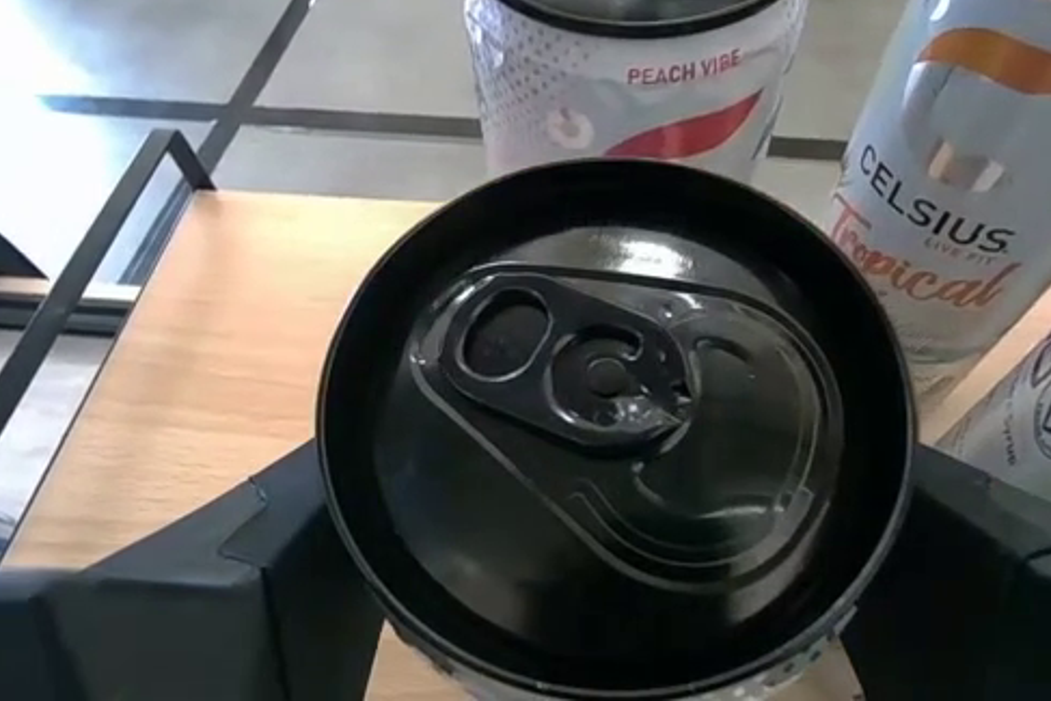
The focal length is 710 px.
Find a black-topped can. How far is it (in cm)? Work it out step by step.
Position in the image: (616, 419)
Edge pixels: (318, 429), (911, 429)
Span in the image = 911 - 318 = 593 px
Actual span ≈ 5.9 cm
Depth = focal length × actual span / span in the image = 710 × 5.9 / 593 = 7.1 cm
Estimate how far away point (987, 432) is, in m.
0.113
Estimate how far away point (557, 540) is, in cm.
6.6
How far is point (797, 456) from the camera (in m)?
0.068
